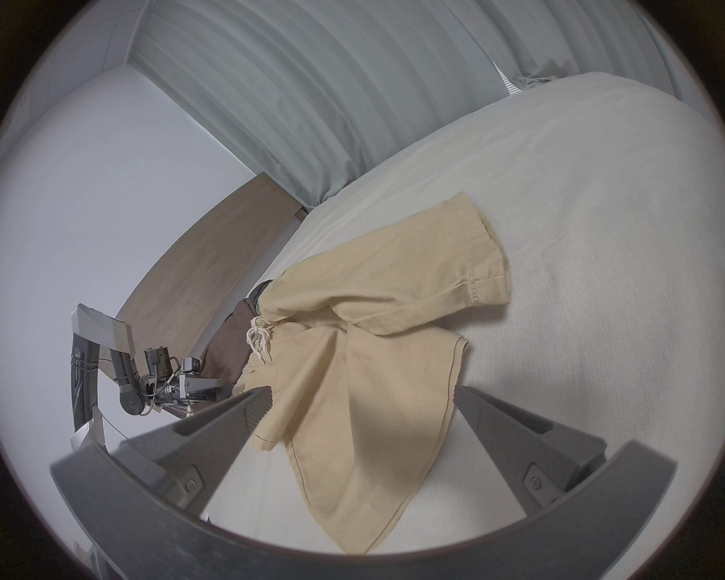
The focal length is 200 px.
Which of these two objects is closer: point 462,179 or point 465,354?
point 465,354

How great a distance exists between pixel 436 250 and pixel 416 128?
1.02 meters

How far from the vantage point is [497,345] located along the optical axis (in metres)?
0.12

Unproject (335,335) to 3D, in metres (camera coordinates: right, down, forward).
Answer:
(-0.031, 0.052, 0.223)

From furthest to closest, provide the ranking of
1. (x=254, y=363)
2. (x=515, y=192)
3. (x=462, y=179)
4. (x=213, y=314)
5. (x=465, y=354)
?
(x=213, y=314) > (x=254, y=363) > (x=462, y=179) > (x=515, y=192) > (x=465, y=354)

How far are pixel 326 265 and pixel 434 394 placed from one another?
9.93 inches

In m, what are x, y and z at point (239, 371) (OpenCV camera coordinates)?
(-0.286, 0.189, 0.391)

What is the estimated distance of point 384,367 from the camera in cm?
14.4

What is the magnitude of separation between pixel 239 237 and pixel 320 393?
110.6 centimetres

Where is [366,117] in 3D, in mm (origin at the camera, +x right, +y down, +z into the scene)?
(26, -907, 820)

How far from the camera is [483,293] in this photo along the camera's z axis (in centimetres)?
10.1

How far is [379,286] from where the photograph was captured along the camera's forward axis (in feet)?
0.53

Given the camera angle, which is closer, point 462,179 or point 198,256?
point 462,179

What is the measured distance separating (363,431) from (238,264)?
1105 mm

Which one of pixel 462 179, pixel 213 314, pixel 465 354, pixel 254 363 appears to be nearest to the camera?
pixel 465 354

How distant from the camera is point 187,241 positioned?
0.78 metres

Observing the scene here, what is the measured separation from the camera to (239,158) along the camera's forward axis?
1099mm

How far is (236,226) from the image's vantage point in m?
0.99

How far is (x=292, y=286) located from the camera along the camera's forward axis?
343 mm

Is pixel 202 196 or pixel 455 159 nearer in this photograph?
pixel 455 159

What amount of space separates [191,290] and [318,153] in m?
1.04

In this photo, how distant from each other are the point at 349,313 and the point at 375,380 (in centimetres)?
6.3

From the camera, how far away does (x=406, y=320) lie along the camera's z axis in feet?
0.43
